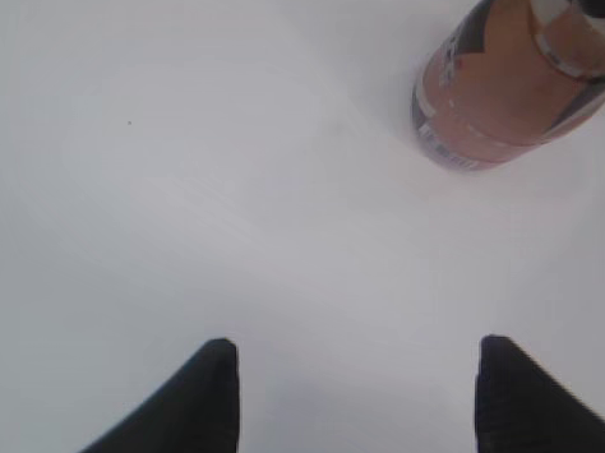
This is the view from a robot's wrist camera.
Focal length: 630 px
Projected onto the approach axis, the distance from the fingertips to the coffee bottle at column 539, row 60 comes to nine centimetres.
The left-right offset of the coffee bottle at column 539, row 60 with respect to the end effector is five centimetres right.
The up/down offset of the coffee bottle at column 539, row 60 from the tool axis, in the gripper frame, is five centimetres up.
